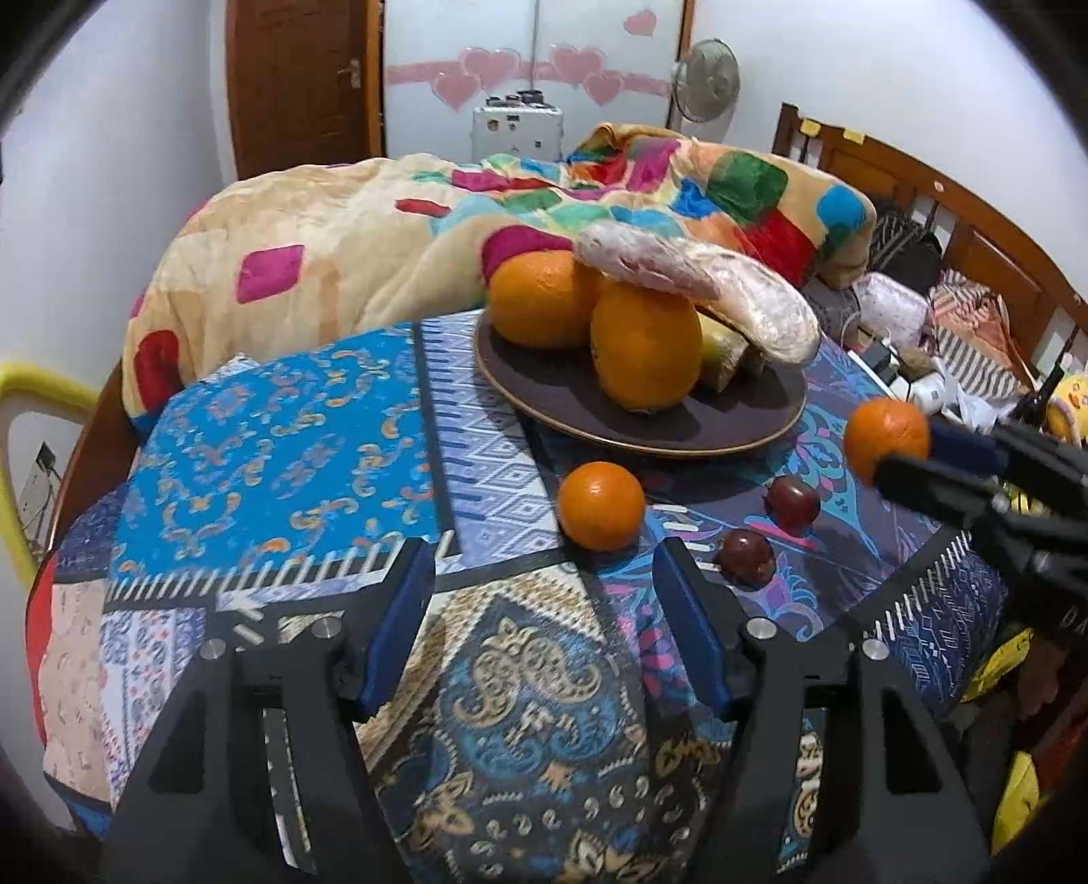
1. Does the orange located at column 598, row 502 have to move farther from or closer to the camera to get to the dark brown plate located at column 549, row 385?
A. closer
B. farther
B. farther
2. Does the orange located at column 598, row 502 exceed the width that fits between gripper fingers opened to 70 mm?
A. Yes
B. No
B. No
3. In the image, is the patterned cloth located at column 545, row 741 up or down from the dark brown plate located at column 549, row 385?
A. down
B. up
A. down
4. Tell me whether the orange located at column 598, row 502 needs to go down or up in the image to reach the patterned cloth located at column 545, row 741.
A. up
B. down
B. down
